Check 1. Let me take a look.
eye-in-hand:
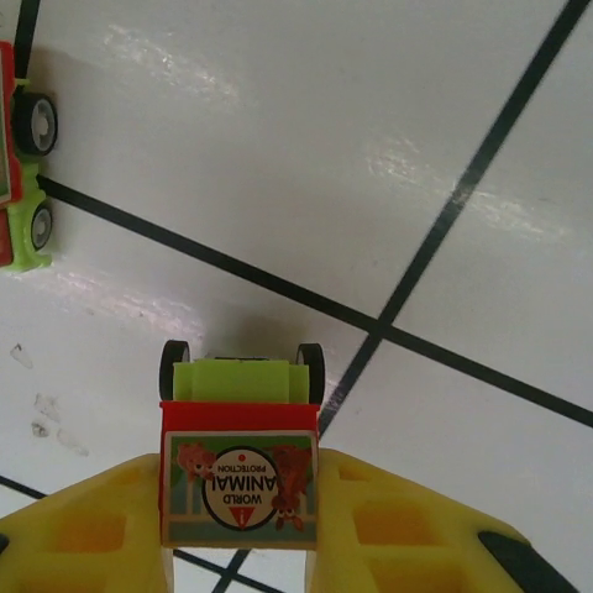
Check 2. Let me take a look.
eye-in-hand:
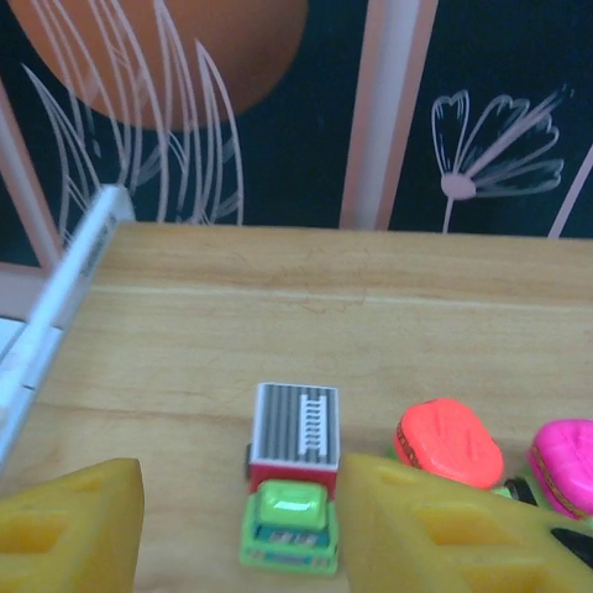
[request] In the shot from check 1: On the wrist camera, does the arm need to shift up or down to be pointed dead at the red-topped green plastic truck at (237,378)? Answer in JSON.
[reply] {"estimate": "up"}
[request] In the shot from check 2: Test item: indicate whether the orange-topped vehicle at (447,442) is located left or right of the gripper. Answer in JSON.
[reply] {"estimate": "right"}
